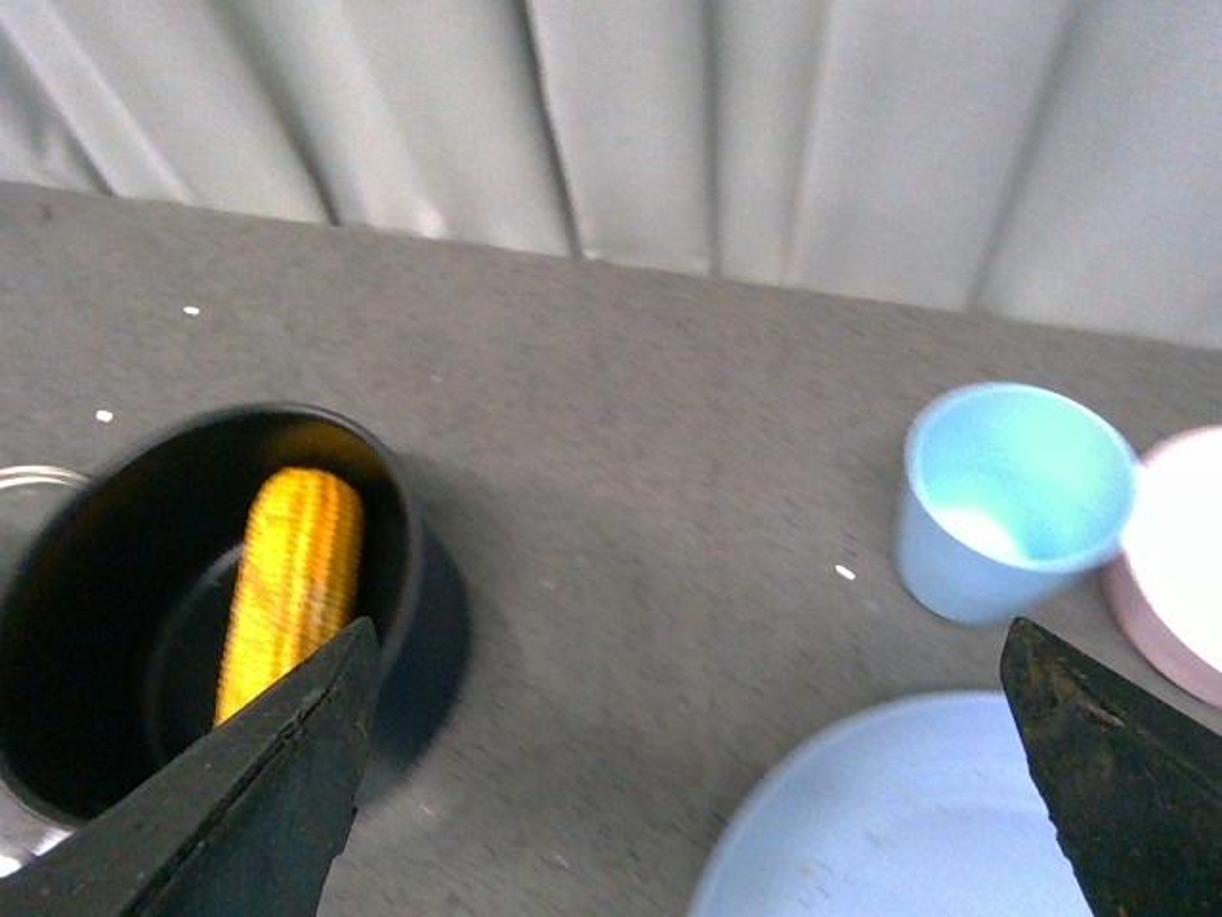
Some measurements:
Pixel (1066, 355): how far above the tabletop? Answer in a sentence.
Pixel (1066, 355) is 0 mm above the tabletop.
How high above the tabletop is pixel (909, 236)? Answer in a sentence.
Measured up from the tabletop, pixel (909, 236) is at 46 mm.
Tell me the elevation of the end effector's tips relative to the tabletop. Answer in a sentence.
To bring its tips level with the tabletop, the hand must descend 231 mm.
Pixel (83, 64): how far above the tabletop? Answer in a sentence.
Measured up from the tabletop, pixel (83, 64) is at 117 mm.
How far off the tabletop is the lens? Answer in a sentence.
The lens's height over the tabletop is 328 mm.
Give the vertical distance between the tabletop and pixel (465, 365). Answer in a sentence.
Pixel (465, 365) is 0 mm above the tabletop.
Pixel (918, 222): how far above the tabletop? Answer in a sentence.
Relative to the tabletop, the height of pixel (918, 222) is 56 mm.
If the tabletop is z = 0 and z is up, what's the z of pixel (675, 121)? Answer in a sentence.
Measured up from the tabletop, pixel (675, 121) is at 101 mm.
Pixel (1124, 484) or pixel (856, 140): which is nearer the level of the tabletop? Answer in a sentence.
Of pixel (1124, 484) and pixel (856, 140), pixel (1124, 484) is lower.
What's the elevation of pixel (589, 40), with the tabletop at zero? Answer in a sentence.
Pixel (589, 40) is 150 mm above the tabletop.
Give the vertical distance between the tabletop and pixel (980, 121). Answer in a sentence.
Pixel (980, 121) is 114 mm above the tabletop.
